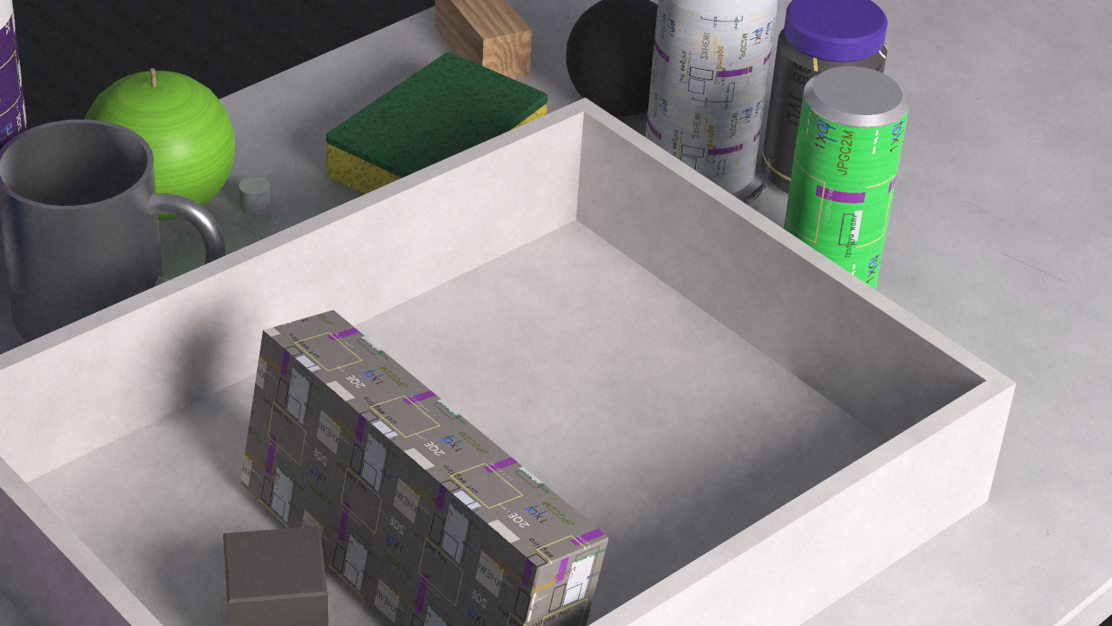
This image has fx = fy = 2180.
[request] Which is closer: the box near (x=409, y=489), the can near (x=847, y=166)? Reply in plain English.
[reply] The box sits closer.
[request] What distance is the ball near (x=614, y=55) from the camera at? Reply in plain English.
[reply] 125.5 centimeters, roughly.
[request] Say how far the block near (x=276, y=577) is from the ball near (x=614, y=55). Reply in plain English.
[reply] roughly 44.5 centimeters
